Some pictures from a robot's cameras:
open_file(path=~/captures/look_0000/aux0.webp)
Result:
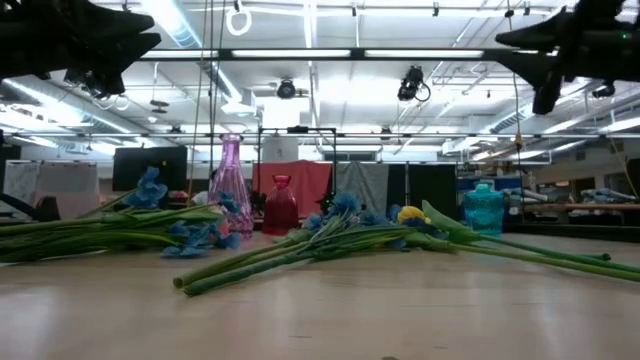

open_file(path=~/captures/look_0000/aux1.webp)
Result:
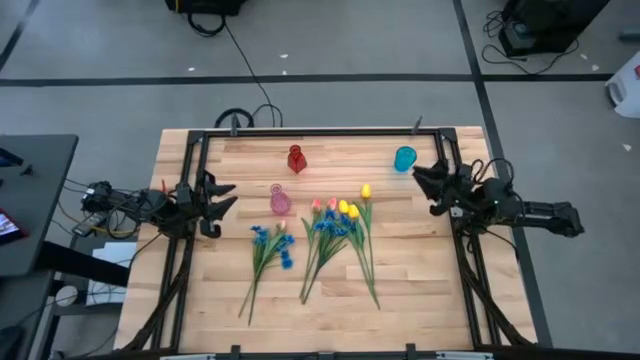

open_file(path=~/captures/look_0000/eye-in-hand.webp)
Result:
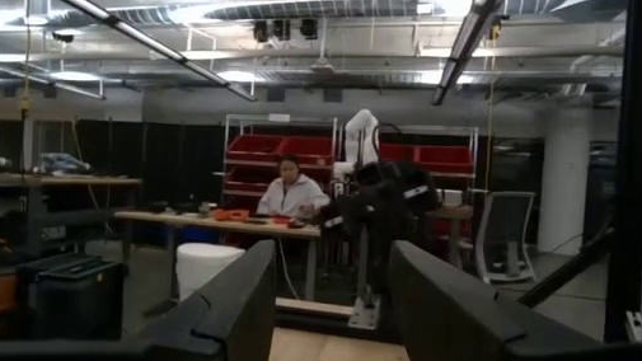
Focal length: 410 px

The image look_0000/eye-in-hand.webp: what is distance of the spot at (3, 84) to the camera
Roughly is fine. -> 4.8 meters
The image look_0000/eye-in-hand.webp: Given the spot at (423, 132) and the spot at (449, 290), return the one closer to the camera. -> the spot at (449, 290)
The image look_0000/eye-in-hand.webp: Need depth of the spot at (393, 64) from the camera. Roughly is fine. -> 4.7 meters
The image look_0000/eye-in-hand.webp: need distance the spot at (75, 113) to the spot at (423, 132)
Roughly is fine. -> 4.2 meters
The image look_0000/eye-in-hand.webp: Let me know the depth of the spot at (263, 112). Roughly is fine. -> 5.2 meters
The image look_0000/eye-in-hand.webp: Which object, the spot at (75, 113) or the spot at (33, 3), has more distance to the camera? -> the spot at (75, 113)
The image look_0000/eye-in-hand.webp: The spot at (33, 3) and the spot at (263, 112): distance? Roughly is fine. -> 2.6 meters
